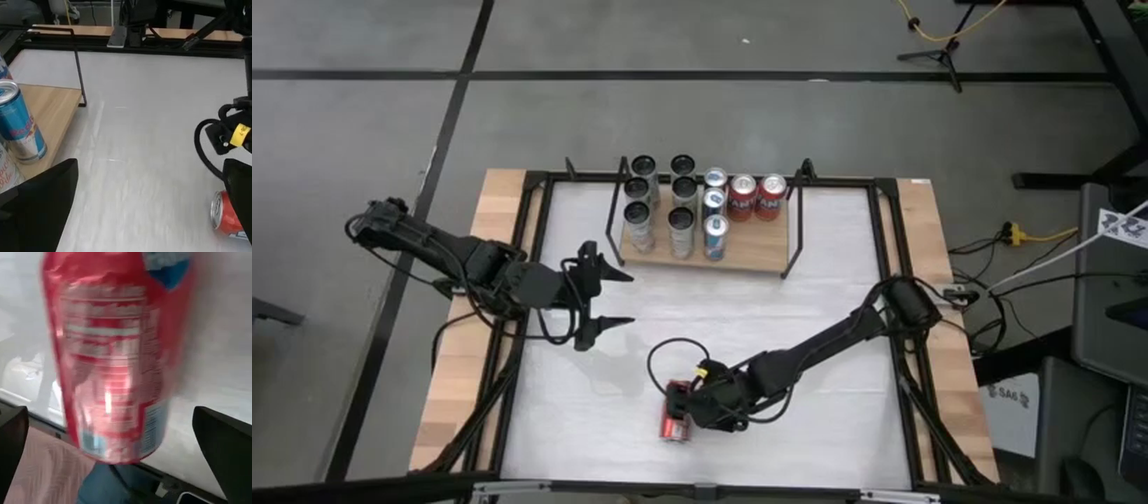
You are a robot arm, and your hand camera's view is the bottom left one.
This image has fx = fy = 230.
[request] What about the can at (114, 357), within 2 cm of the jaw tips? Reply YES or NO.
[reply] NO
